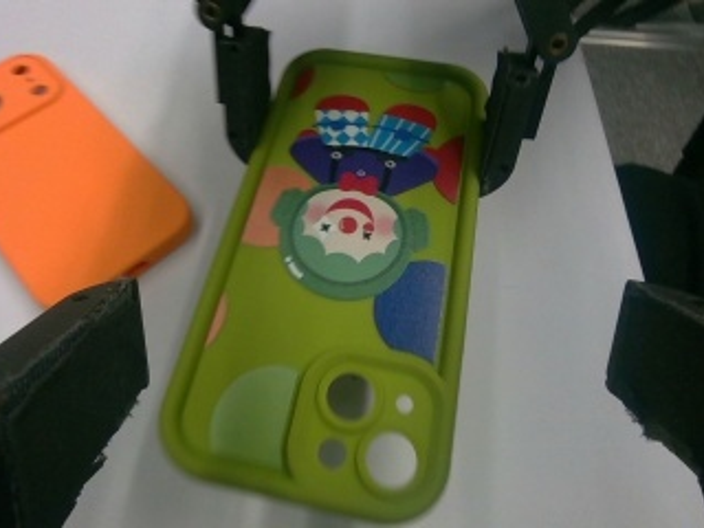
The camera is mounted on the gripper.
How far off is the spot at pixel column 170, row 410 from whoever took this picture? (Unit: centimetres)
~12.1 cm
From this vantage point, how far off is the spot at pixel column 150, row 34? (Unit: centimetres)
~27.7 cm
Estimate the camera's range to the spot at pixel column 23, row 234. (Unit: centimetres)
~20.3 cm
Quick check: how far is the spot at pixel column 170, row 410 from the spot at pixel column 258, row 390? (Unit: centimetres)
~2.3 cm
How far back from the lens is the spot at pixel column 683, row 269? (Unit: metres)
~0.322 m
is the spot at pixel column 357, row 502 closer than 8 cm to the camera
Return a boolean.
false
